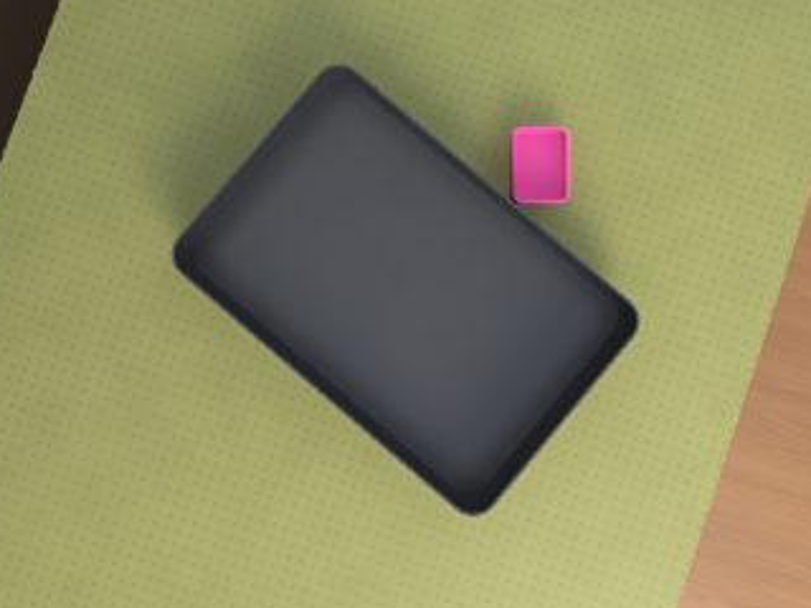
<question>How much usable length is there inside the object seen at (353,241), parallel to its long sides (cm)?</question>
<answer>35.5cm</answer>
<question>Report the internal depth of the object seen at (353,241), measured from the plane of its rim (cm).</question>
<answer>6.0cm</answer>
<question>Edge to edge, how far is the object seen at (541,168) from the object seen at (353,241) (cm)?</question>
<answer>0.9cm</answer>
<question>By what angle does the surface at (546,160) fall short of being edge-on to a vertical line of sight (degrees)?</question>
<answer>90°</answer>
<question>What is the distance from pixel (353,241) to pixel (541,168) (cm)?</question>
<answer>19.2cm</answer>
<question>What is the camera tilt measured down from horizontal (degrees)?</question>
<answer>87°</answer>
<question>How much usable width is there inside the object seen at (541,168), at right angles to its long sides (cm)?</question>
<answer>4.7cm</answer>
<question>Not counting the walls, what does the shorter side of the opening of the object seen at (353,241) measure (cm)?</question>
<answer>23.0cm</answer>
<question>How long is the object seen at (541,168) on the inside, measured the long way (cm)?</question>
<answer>6.6cm</answer>
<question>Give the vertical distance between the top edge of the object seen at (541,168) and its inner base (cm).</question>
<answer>2.2cm</answer>
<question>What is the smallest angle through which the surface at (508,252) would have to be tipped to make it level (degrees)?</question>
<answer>0°</answer>
